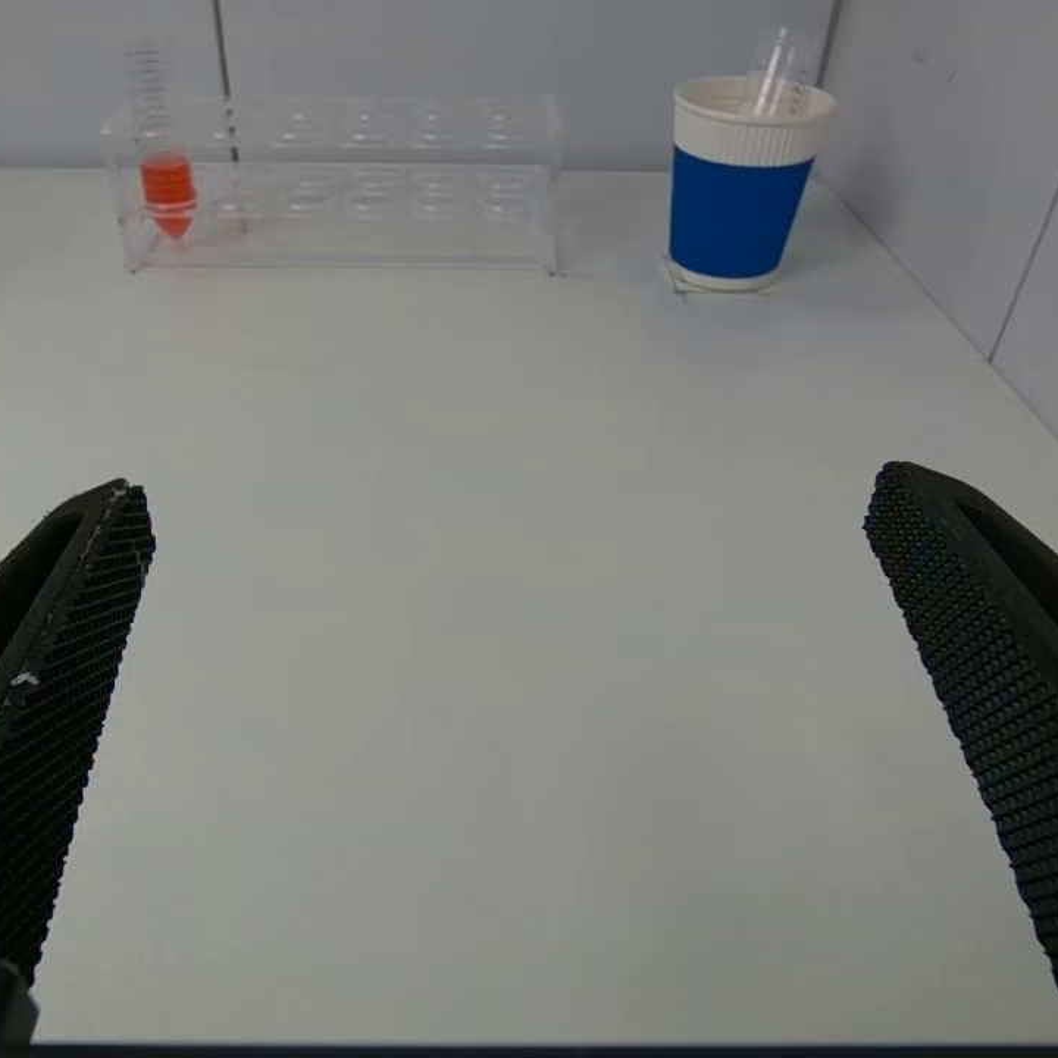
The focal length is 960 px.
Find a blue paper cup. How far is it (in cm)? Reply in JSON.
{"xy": [745, 156], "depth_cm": 45.2}
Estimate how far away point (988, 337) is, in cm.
45.0
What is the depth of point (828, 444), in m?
0.393
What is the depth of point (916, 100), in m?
0.520
